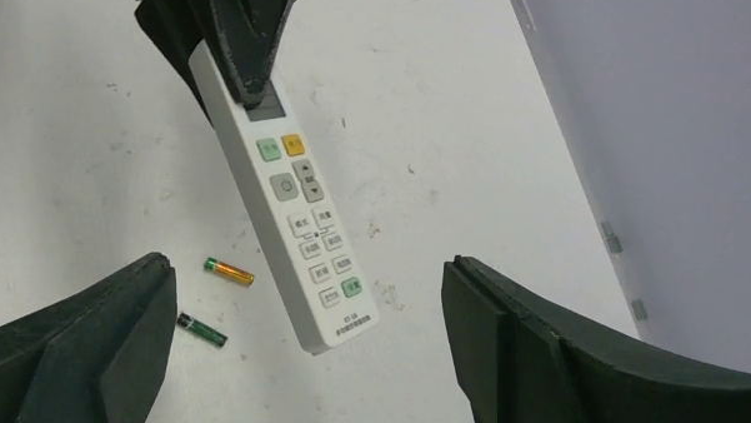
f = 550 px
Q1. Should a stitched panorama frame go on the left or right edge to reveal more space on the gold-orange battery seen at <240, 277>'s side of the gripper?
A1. left

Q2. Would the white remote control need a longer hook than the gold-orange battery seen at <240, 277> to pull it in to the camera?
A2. no

